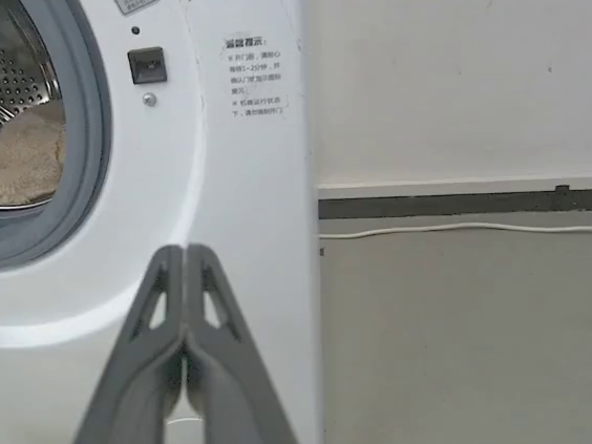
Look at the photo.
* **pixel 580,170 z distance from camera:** 92.9 centimeters.
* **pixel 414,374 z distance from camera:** 71.7 centimeters.
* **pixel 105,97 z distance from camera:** 33.0 centimeters.
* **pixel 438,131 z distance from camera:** 90.6 centimeters.
